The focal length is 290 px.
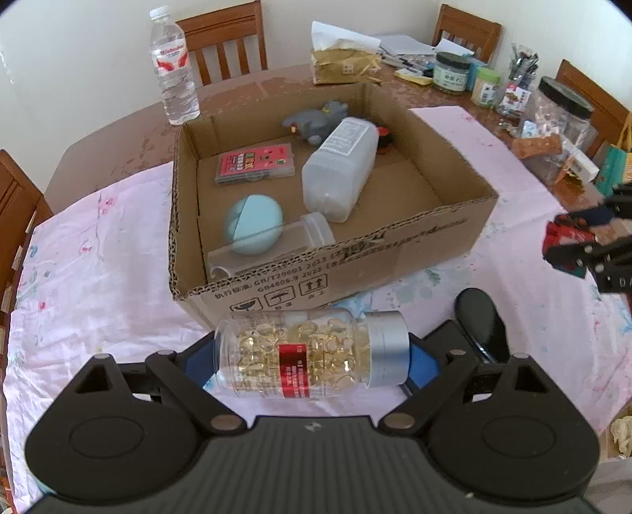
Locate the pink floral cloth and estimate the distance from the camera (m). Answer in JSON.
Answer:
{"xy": [98, 300], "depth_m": 0.241}

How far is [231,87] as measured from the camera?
506 mm

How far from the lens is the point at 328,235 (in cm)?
19.8

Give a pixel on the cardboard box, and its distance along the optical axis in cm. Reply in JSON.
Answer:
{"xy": [395, 245], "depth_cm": 19.4}

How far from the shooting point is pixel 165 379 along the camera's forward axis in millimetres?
75

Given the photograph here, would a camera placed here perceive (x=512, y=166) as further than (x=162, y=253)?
Yes

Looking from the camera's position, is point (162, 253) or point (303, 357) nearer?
point (303, 357)

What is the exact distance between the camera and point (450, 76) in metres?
0.434

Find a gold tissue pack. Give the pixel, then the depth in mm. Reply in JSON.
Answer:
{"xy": [345, 63], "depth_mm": 445}

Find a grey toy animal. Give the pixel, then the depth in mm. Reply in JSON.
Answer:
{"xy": [316, 120], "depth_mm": 306}

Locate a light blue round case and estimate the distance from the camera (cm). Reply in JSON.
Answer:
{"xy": [252, 223], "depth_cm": 23.9}

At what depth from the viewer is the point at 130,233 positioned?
290 millimetres

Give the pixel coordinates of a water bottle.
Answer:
(173, 67)

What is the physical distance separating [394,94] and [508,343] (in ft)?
1.494

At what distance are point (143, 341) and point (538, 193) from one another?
0.492 m

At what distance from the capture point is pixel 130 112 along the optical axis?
3.142 feet

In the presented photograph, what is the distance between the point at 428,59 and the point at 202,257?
689 mm

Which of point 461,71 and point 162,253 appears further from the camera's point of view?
point 461,71

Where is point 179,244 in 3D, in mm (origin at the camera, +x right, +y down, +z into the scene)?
(-93, -15, 190)

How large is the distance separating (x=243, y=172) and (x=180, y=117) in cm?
24.9

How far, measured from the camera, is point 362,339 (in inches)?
4.90

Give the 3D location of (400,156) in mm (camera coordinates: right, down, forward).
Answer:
(103, -128, 319)

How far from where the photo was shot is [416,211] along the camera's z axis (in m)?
0.271
